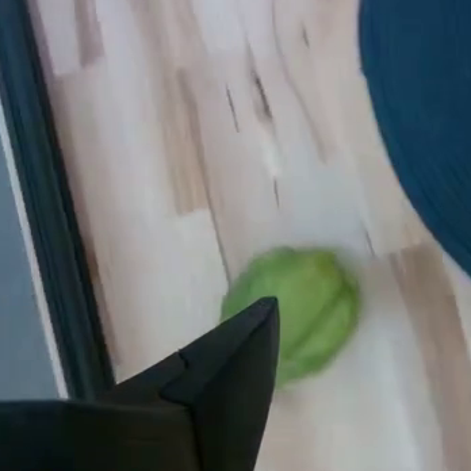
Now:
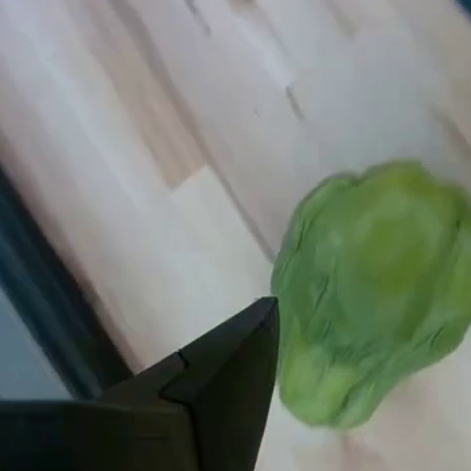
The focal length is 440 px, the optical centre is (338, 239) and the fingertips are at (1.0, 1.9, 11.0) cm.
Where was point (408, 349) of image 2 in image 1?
[292, 364]
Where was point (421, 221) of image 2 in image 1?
[318, 287]
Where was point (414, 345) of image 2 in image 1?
[297, 362]
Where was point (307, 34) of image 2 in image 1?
[298, 150]
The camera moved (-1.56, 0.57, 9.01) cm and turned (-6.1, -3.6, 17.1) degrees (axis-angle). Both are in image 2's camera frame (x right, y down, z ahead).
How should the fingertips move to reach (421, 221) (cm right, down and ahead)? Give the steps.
Match in image 1: (318, 287)
Lens distortion: small
With the camera's turn undone = (318, 287) rotated by (6.1, 3.6, -17.1) degrees = (353, 240)
Parallax in x = 353 - 421 = -68 px
Pixels from centre = 353 - 338 = 15 px
Depth = (focal length * move right - pixels from centre * move ahead) / parallax = (440 * (-1.56) - 15 * 9.01) / (-68) = (-686.4 - 135.15) / (-68) = -821.55 / (-68) = 12.1 cm
Right of the camera = (x - centre x) * depth / focal length = (421 - 338) * 12.1 / 440 = 2.3 cm
Down from the camera = (y - centre y) * depth / focal length = (221 - 239) * 12.1 / 440 = -0.5 cm
From the fingertips = (right, down, depth) - fingertips = (2.3, -0.5, 12.1) - (1.0, 1.9, 11.0) = (1.3, -2.4, 1.1) cm
Between the fingers? no
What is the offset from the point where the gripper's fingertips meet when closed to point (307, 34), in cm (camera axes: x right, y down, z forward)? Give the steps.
Match in image 1: (298, 150)
Lens distortion: small
With the camera's turn undone = (298, 150) rotated by (6.1, 3.6, -17.1) degrees = (293, 113)
Parallax in y = 113 - 34 = 79 px
Pixels from centre = 113 - 239 = -126 px
Depth = (focal length * move down - pixels from centre * move ahead) / parallax = (440 * 0.57 - (-126) * 9.01) / 79 = (250.8 - (-1135.26)) / 79 = 1386.06 / 79 = 17.5 cm
Right of the camera = (x - centre x) * depth / focal length = (307 - 338) * 17.5 / 440 = -1.2 cm
Down from the camera = (y - centre y) * depth / focal length = (34 - 239) * 17.5 / 440 = -8.2 cm
From the fingertips = (right, down, depth) - fingertips = (-1.2, -8.2, 17.5) - (1.0, 1.9, 11.0) = (-2.2, -10.1, 6.5) cm
Between the fingers? no
